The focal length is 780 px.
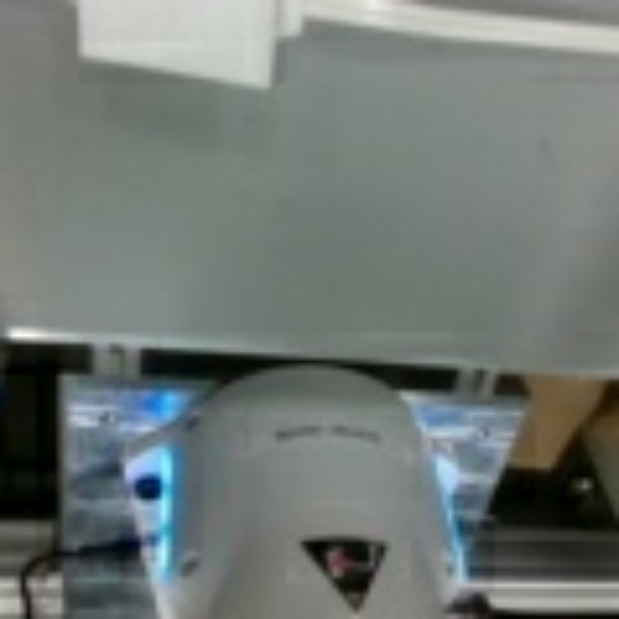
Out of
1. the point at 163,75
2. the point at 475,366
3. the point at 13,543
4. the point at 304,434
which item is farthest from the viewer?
the point at 13,543

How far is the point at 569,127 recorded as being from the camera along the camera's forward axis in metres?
0.233

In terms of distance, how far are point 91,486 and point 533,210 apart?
299mm

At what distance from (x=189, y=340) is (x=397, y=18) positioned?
0.121 m

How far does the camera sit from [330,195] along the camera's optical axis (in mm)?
237

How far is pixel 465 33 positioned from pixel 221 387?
24.7cm

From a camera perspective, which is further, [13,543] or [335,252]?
[13,543]

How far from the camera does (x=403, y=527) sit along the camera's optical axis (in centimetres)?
35.8

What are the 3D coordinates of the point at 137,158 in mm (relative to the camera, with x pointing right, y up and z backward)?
(-48, 42, -226)

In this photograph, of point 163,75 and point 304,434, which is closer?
point 163,75

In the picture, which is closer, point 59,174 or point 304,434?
point 59,174

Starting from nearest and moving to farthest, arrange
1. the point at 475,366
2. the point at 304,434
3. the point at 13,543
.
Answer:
the point at 475,366 → the point at 304,434 → the point at 13,543

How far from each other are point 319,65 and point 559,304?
117mm

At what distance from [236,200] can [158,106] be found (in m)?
0.034

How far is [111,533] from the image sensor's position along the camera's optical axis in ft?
1.500

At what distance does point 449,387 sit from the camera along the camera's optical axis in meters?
0.429

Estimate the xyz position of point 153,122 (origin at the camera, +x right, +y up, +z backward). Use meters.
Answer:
(-0.043, 0.051, -0.220)

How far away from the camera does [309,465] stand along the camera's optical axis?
0.365 meters

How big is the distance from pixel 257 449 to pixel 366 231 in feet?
0.545

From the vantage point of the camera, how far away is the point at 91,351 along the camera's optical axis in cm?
39.5

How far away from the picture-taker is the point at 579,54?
22.1 centimetres

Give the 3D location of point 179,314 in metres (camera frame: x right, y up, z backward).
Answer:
(-0.042, -0.002, -0.257)

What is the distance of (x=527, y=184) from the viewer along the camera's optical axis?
0.241m
